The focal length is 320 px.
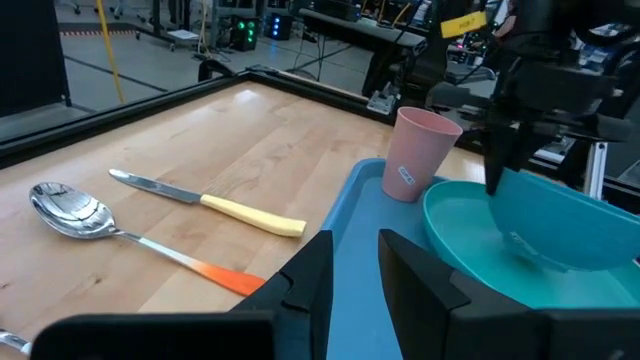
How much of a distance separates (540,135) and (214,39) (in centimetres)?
400.5

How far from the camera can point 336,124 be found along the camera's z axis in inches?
25.18

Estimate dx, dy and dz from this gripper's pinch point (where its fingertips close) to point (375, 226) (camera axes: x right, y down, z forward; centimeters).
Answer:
(4.9, 3.0, 25.6)

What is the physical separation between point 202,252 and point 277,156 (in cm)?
21.3

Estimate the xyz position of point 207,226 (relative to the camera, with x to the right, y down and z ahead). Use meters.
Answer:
(-0.107, 0.040, 0.300)

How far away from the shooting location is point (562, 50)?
11.26 inches

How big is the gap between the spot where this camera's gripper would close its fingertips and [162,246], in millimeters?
215

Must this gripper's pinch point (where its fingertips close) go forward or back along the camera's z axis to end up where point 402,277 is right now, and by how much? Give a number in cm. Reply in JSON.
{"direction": "back", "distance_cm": 2.8}

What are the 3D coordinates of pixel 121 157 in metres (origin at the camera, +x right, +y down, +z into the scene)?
(-0.227, -0.029, 0.362)

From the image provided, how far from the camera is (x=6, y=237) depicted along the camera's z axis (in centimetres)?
23.7

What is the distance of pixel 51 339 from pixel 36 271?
0.251 meters

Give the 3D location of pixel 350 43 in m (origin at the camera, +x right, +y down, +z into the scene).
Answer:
(0.120, -0.602, 1.393)

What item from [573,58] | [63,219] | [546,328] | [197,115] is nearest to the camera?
[546,328]

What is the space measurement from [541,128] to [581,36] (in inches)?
3.27

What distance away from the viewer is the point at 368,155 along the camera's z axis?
541 mm

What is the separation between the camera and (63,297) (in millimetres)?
209

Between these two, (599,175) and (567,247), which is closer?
(567,247)

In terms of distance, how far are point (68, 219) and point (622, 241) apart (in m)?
0.431

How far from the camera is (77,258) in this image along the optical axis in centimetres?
23.6

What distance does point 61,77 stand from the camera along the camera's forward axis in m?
2.213

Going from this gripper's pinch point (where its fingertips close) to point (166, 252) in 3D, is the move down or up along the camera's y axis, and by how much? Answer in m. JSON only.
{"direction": "down", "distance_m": 0.036}

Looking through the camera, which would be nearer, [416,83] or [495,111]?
[495,111]

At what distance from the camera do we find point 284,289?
0.067 m

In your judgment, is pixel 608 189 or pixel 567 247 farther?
pixel 608 189

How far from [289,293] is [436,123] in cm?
40.2

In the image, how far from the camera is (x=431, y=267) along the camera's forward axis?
7.6 centimetres

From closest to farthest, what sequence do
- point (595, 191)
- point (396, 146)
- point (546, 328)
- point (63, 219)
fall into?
point (546, 328) < point (63, 219) < point (396, 146) < point (595, 191)
